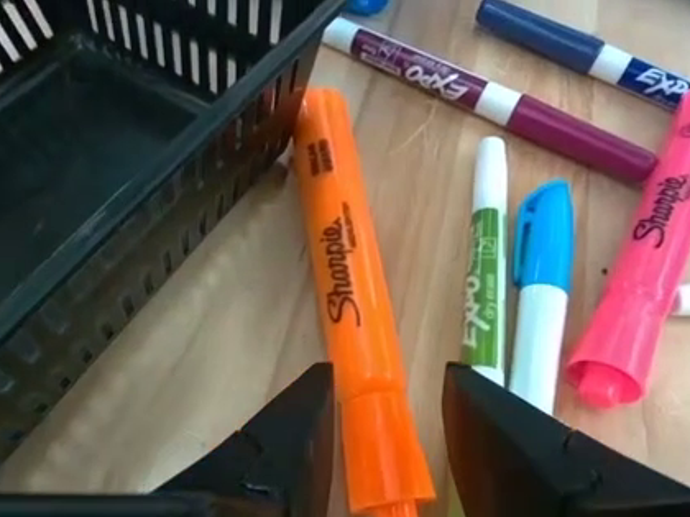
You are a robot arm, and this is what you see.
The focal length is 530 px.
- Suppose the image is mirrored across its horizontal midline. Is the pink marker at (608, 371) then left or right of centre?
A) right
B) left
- A) right
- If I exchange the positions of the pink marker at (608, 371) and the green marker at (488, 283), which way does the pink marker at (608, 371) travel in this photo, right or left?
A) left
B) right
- A) left
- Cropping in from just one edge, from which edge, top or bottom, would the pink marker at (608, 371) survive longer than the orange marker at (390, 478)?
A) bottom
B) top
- A) bottom
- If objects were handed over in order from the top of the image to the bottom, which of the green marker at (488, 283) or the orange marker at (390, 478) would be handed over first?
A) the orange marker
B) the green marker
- B) the green marker
